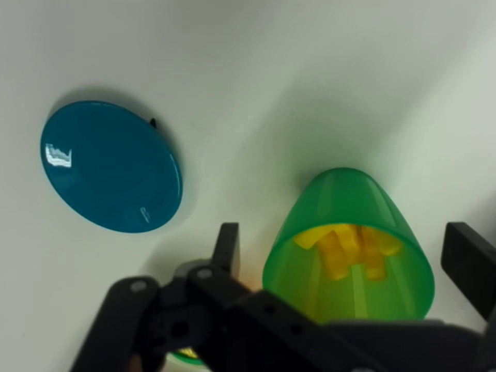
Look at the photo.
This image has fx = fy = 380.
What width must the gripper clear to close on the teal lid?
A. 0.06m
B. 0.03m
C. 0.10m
C. 0.10m
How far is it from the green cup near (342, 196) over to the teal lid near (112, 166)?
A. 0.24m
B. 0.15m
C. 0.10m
B. 0.15m
